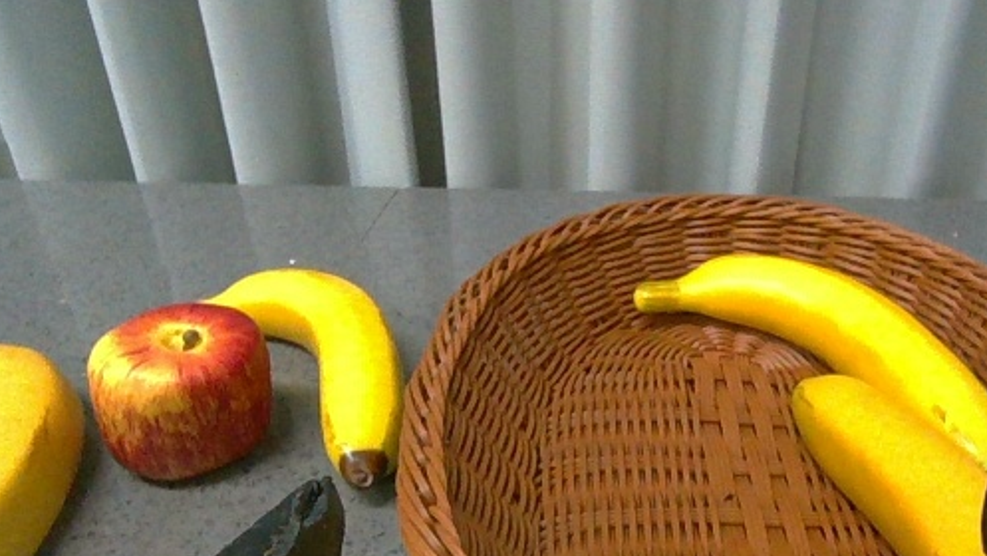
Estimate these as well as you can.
[request] How far across, left or right, is the yellow banana at (813, 306) from the jaws?
[A] right by 11 centimetres
[B] left by 11 centimetres
[reply] [A]
[request] How do I reposition the tool tip sideways and up or down so it's aimed at the wicker basket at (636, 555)?
[A] right by 1 centimetre and up by 15 centimetres
[B] right by 1 centimetre and down by 15 centimetres
[reply] [B]
[request] How far forward, along the gripper's axis, is the wicker basket from the tips of the jaws?
[A] 13 centimetres
[B] 6 centimetres
[C] 9 centimetres
[reply] [A]
